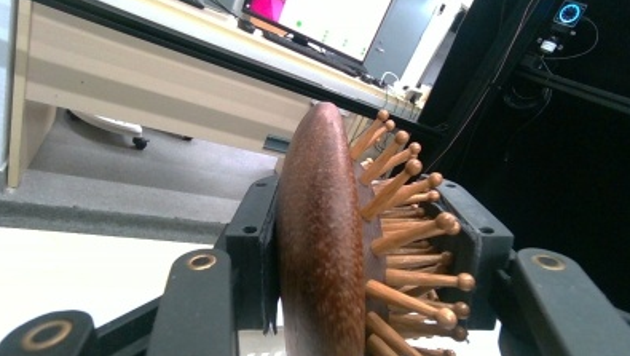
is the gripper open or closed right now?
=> It's partly open, with its jaws on either side of the brush.
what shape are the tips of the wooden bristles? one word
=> Round
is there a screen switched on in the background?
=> Yes, there is.
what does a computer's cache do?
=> It keeps frequently used data close at hand so it can be accessed faster.
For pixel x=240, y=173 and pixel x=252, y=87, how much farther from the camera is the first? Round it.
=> About 63 centimeters.
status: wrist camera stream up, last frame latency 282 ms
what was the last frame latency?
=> The last frame latency was 282 ms.
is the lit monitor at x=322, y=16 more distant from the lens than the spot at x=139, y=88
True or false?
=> True.
